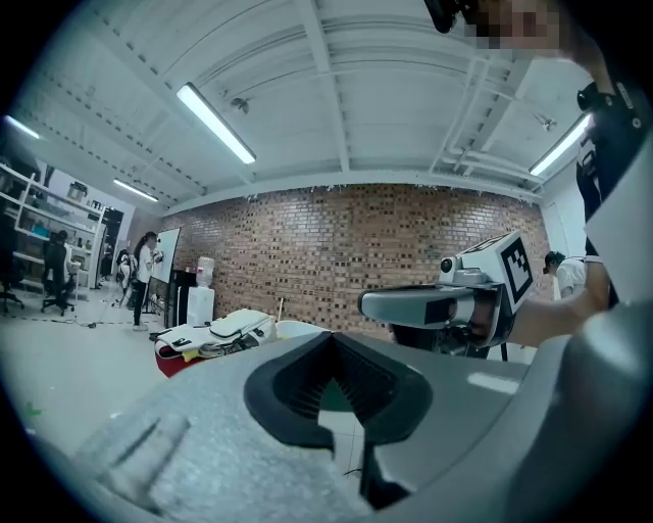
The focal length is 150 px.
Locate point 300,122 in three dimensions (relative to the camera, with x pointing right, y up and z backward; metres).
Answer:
(-0.333, 1.587, -1.447)

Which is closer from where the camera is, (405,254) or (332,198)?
(405,254)

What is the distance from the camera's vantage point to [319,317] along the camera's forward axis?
1676 millimetres

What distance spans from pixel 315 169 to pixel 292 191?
0.51 meters

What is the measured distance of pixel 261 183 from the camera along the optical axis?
2252mm

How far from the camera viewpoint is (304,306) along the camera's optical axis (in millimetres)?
1735

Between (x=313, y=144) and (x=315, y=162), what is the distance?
0.34 meters

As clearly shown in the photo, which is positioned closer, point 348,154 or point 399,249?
point 399,249

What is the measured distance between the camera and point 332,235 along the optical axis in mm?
1835

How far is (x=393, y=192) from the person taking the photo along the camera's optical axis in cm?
177.8

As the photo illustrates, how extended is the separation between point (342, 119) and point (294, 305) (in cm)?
212.7

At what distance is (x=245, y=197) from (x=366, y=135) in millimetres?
2047

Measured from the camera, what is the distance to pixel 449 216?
1565 mm

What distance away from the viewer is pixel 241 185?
2379 mm

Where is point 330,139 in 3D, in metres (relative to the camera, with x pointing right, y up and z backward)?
(0.014, 1.511, -1.690)

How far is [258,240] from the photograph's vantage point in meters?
2.05

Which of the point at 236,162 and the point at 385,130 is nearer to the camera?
the point at 385,130
